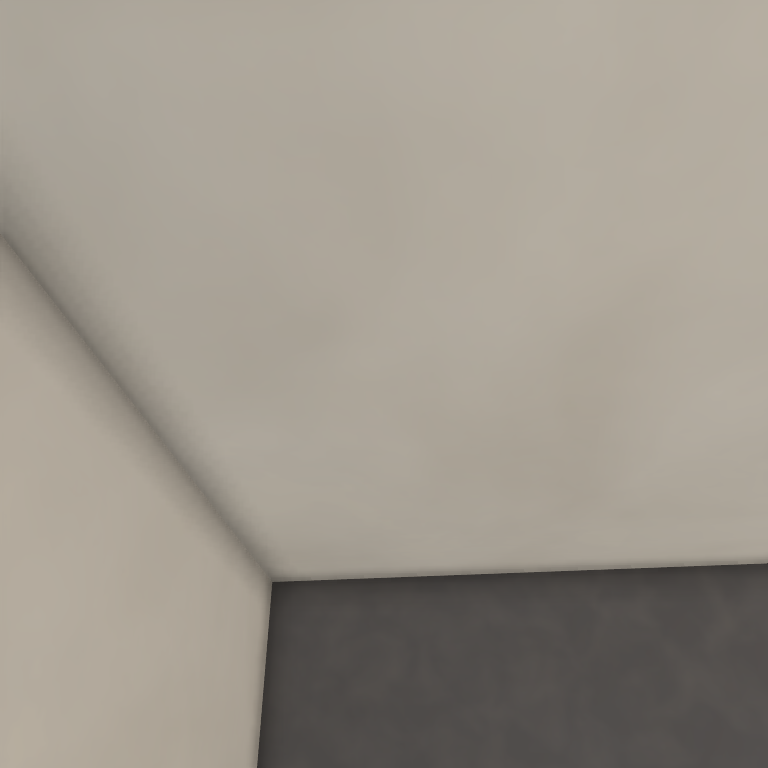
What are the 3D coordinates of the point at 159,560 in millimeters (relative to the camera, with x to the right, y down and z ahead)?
(-165, 130, 469)

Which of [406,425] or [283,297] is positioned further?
[406,425]

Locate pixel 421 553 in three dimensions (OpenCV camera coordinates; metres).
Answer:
(0.042, 0.190, 0.712)

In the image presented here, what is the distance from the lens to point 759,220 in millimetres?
308

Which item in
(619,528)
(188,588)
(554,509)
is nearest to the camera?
(188,588)

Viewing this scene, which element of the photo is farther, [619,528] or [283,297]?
[619,528]

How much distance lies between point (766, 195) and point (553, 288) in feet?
0.35

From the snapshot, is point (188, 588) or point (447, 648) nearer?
point (188, 588)

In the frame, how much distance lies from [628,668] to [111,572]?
577 mm

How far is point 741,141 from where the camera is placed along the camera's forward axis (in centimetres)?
27.1

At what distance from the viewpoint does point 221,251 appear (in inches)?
12.63

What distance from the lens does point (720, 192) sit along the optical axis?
29.4 cm

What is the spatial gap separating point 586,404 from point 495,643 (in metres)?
0.40

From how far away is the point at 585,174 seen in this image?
0.933 feet

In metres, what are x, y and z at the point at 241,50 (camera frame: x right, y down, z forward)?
(-0.053, -0.123, 0.236)

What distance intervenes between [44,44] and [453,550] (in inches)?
23.59

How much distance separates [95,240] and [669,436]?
0.42m

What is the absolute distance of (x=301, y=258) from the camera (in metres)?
0.33

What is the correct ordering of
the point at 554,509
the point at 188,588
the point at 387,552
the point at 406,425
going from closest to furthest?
1. the point at 406,425
2. the point at 188,588
3. the point at 554,509
4. the point at 387,552

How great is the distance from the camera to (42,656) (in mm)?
323

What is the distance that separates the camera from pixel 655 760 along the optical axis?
2.168 ft

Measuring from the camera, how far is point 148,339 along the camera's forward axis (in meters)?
0.38

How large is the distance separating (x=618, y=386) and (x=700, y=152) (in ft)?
0.61
